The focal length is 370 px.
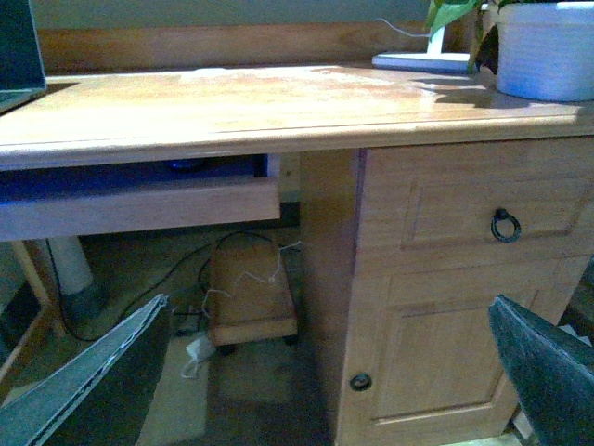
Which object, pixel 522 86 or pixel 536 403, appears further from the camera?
pixel 522 86

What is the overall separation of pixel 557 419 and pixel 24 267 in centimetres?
127.3

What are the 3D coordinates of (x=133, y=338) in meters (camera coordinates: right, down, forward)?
(-0.036, 0.024, 0.080)

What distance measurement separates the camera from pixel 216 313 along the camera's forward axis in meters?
1.100

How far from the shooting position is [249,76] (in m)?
0.715

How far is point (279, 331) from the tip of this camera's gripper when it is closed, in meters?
1.021

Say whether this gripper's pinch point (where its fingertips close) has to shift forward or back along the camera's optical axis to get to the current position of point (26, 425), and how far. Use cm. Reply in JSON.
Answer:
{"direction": "back", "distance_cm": 4.1}

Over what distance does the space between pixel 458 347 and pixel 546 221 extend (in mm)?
276

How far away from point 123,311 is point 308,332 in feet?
2.136

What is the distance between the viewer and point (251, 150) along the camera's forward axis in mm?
400

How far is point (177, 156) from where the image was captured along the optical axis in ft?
1.282

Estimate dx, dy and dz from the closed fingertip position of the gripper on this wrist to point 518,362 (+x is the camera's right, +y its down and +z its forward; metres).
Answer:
(0.046, 0.011, -0.011)

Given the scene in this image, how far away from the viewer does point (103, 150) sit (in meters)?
0.373

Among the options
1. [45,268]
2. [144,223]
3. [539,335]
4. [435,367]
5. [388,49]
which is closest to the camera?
[539,335]

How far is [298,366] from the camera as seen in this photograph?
3.439 feet

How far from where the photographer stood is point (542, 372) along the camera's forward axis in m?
0.082

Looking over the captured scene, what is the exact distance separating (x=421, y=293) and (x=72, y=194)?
0.491m

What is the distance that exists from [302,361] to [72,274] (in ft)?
2.503

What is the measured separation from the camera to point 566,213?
52.5 cm

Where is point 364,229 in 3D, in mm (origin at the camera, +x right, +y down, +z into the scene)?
(88, 2, 488)

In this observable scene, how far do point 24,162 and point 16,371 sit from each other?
933mm

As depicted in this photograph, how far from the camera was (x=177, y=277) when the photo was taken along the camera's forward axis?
1401mm

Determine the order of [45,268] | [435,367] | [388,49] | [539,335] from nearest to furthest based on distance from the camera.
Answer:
1. [539,335]
2. [435,367]
3. [388,49]
4. [45,268]

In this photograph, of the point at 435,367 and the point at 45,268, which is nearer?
the point at 435,367

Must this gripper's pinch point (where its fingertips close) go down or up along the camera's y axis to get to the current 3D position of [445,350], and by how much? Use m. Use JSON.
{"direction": "down", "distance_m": 0.201}

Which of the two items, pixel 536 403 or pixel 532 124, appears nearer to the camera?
pixel 536 403

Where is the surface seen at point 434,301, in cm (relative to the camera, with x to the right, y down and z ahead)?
(22.0, 11.9, 59.0)
